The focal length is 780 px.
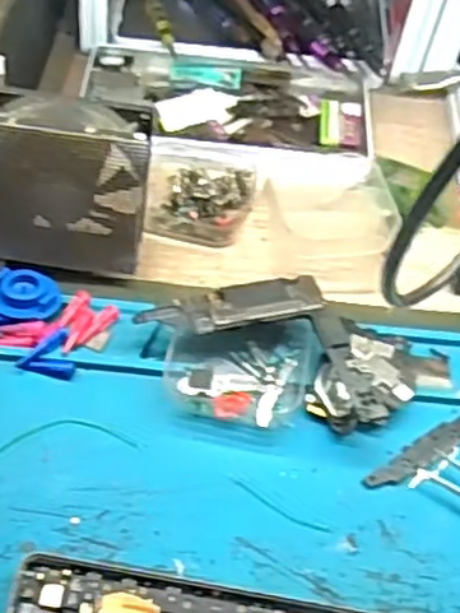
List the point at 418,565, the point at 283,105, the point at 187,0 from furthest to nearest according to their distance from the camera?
the point at 187,0 > the point at 283,105 > the point at 418,565

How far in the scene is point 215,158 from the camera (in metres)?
0.467

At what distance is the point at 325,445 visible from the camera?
0.348m

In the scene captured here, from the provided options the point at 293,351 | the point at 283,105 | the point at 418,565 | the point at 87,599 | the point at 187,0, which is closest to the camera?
the point at 87,599

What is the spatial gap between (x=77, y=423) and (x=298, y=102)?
0.270 metres

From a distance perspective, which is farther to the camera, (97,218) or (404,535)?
(97,218)

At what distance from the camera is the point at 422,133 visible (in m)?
0.515

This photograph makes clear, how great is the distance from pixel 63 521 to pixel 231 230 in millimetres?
194

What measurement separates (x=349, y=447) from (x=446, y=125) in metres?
0.254

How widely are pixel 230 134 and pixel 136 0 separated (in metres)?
0.138

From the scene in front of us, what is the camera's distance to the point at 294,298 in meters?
0.372

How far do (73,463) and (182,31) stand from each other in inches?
12.85

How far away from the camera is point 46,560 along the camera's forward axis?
0.290m

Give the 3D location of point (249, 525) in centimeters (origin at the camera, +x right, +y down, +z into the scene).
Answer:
(0.8, 9.0, 31.9)

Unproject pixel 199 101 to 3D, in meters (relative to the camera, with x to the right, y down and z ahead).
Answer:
(-0.020, -0.126, 0.505)

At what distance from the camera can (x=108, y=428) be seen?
33.7 centimetres

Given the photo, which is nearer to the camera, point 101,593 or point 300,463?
point 101,593

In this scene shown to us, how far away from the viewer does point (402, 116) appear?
52.7 centimetres

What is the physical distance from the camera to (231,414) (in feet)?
1.136

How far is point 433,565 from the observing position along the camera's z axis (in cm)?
32.0

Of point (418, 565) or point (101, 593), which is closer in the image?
point (101, 593)

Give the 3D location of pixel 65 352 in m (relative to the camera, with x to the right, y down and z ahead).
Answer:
(-0.077, 0.021, 0.360)

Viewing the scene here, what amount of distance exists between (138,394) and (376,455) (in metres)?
0.108
